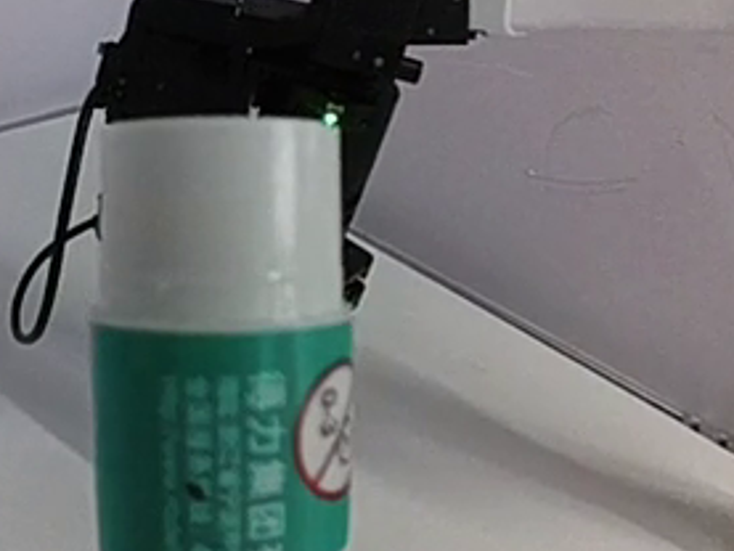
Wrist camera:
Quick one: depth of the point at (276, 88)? That's 36.9 centimetres.
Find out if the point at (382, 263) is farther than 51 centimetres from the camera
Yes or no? Yes.
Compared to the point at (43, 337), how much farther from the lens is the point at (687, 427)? It's 24.7 centimetres deeper.
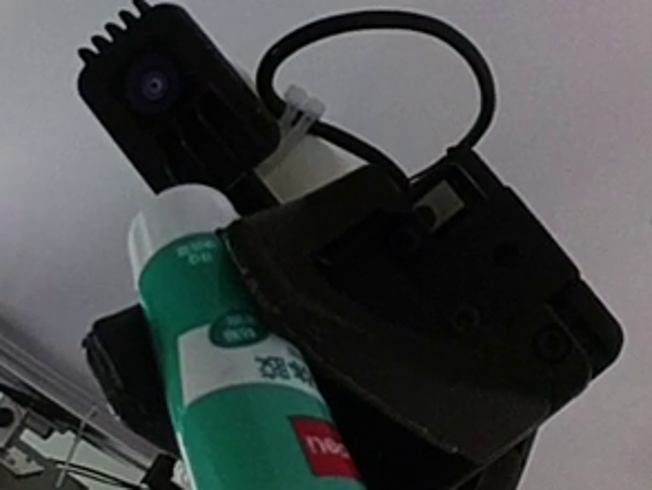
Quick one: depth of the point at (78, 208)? That's 67.7 centimetres.
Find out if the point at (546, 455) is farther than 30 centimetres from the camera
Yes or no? Yes.
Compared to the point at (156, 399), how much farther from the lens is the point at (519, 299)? It's 6.2 centimetres deeper.
